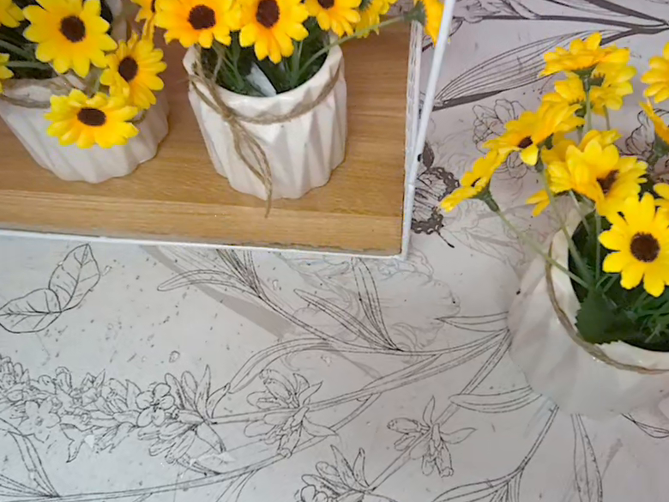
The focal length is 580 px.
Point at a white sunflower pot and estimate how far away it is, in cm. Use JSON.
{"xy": [296, 123], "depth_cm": 29.2}
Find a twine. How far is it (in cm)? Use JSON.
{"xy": [244, 142], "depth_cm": 30.1}
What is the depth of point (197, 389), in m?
0.322
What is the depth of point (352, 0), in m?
0.243
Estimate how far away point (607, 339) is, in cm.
23.9
